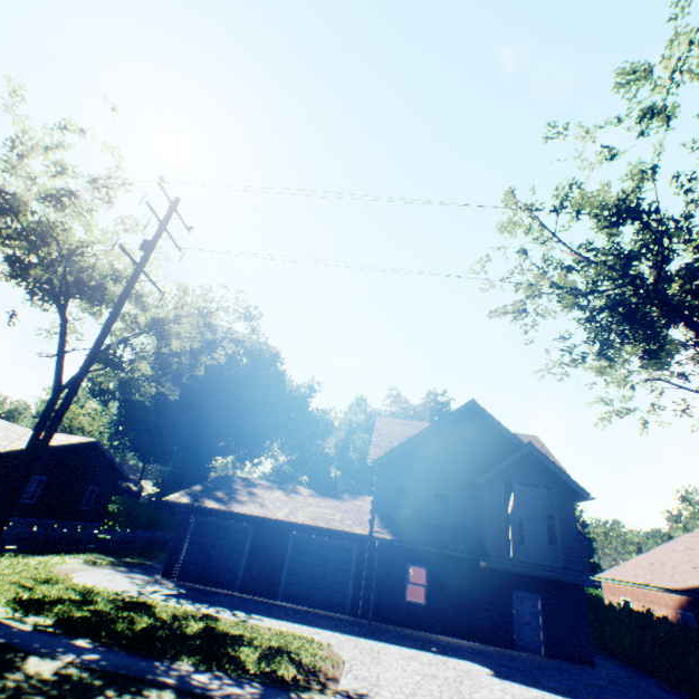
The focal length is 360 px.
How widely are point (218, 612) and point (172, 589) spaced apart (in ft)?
12.8

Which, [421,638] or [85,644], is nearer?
[85,644]

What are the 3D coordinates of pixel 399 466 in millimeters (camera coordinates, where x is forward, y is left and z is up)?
(19685, -2752, -6468)

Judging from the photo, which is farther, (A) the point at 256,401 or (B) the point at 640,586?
(A) the point at 256,401

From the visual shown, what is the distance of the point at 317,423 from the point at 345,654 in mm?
40175

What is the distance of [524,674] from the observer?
12334 mm

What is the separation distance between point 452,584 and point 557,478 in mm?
7253

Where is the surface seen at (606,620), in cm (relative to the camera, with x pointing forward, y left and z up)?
(1843, -1332, -1403)

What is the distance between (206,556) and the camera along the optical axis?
18400mm

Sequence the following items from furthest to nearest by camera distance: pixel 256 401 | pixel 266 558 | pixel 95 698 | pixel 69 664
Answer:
pixel 256 401 > pixel 266 558 > pixel 69 664 > pixel 95 698

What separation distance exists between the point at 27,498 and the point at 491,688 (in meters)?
37.4

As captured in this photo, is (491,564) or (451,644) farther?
(491,564)

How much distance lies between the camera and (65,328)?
18.8m

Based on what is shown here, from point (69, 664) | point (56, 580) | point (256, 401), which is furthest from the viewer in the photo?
point (256, 401)

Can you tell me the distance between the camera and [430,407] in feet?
203

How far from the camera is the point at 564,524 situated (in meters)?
16.8

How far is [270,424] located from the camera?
5337 cm

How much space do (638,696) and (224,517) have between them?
18.2 meters

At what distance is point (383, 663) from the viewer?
36.0 feet

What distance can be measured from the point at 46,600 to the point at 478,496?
703 inches

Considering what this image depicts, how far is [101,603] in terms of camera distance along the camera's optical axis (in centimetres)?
1187

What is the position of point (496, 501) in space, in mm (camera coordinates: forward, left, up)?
(17419, -7178, -7472)

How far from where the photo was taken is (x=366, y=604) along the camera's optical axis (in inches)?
664
